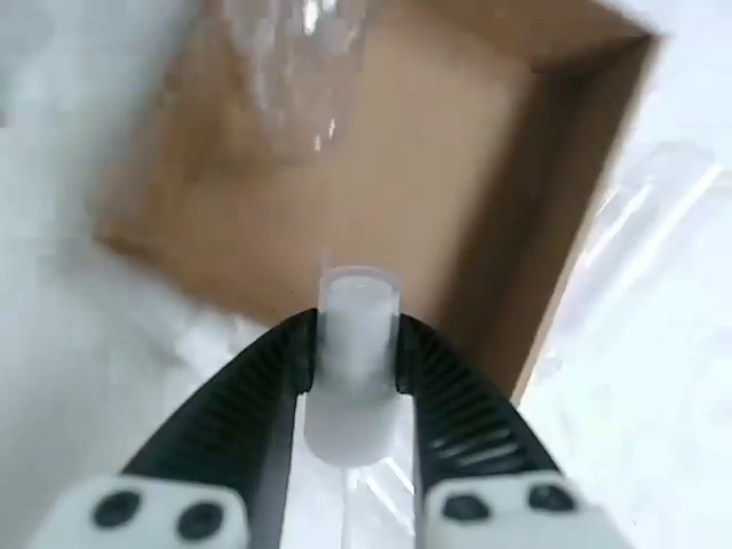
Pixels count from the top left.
Straight-line distance, the box at (458, 205) to the surface at (22, 421)?
Answer:
Roughly 203 millimeters.
160 millimeters: is the box at (458, 205) farther than that from the camera? (yes/no)
Answer:
Yes
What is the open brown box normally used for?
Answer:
It is normally used for holding or carrying things.
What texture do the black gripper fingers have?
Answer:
Ridged, with a row of ribs
Depth-wise, how much farther is the surface at (636, 370) than the surface at (89, 128)?
Answer:
I'd say 53 millimeters.
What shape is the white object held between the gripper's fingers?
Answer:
Roughly cylindrical
